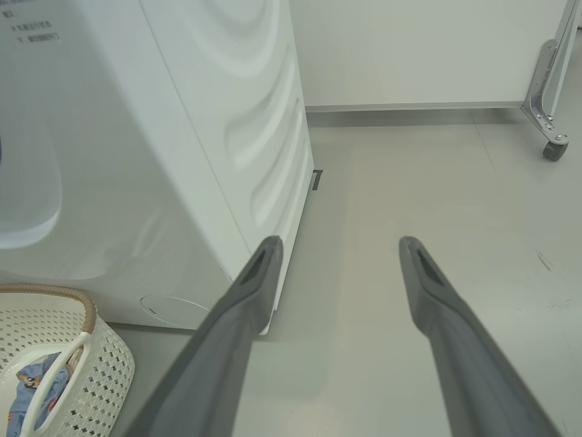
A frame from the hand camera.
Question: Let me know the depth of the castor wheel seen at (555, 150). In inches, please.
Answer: 26.3 inches.

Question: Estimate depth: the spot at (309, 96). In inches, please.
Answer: 36.8 inches.

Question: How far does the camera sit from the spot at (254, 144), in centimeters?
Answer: 41.4 centimeters.

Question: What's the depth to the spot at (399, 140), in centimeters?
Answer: 87.1 centimeters.

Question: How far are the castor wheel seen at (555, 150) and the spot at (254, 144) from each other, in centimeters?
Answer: 75.1 centimeters.

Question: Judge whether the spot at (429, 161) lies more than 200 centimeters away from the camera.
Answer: No.

